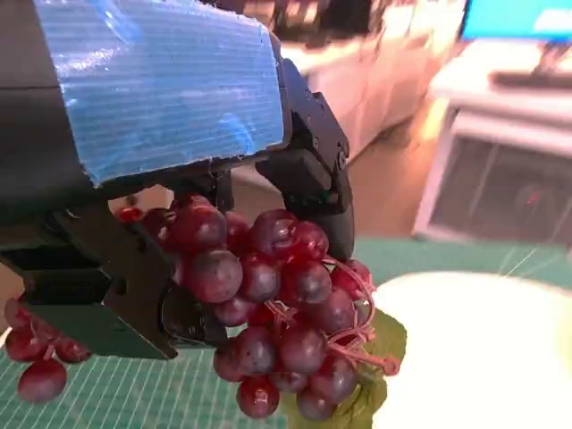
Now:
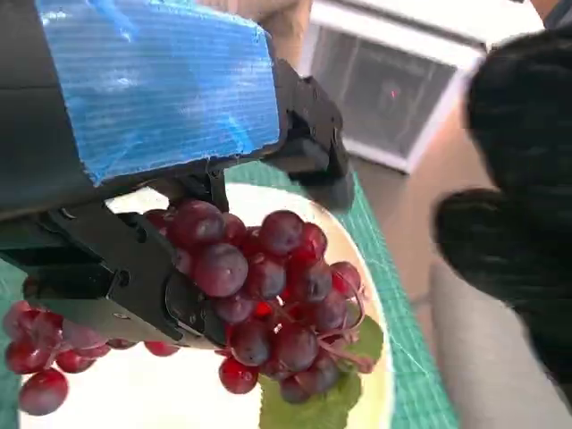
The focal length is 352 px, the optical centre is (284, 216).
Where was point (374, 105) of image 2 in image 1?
[512, 210]
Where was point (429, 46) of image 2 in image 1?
out of view
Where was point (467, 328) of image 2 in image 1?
out of view
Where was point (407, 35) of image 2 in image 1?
[557, 140]
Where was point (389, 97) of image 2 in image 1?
[528, 201]
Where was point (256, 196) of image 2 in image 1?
[491, 289]
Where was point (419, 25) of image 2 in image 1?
[570, 130]
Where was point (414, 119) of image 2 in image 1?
[563, 224]
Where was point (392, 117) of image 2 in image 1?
[535, 222]
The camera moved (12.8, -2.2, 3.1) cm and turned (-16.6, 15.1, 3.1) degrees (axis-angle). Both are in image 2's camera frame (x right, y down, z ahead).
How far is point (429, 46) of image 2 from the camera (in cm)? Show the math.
Same point in image 1: out of view, so can't triangulate
Estimated depth ≈ 104.4 cm
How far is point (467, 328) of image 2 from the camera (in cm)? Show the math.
Same point in image 1: out of view, so can't triangulate
Estimated depth ≈ 59.2 cm
